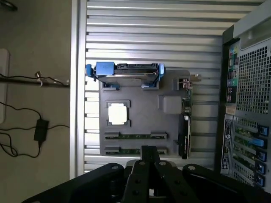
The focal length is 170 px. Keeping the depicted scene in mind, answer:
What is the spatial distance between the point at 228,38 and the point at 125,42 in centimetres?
23.0

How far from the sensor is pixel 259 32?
0.287 m

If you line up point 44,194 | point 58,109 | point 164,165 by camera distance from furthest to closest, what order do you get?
point 58,109 → point 164,165 → point 44,194

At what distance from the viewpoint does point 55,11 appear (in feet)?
4.147

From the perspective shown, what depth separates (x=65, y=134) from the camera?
1281 millimetres

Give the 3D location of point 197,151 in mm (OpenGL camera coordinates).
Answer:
(156, -118, -411)

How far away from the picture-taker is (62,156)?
4.245ft

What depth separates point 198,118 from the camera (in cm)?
40.8

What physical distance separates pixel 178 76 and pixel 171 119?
0.339 ft

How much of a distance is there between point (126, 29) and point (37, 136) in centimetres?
122.0

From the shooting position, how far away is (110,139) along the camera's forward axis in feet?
1.259

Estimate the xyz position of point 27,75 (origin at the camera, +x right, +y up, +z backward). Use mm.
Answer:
(-840, 223, -1290)

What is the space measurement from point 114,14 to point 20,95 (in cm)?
122.7

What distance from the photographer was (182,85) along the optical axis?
350 millimetres

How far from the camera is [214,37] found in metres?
0.398

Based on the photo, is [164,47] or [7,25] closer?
[164,47]

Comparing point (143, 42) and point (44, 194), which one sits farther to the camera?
point (143, 42)
